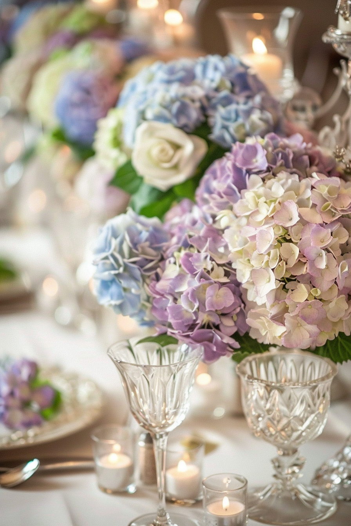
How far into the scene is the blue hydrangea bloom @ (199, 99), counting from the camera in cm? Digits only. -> 143
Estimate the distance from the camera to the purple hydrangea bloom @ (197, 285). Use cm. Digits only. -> 120
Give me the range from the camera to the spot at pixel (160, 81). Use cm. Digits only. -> 147
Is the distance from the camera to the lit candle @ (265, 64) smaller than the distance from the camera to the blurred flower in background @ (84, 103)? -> yes
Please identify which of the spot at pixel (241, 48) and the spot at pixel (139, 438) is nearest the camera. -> spot at pixel (139, 438)
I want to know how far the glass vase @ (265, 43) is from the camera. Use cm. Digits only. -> 164
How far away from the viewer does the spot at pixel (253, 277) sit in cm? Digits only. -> 118
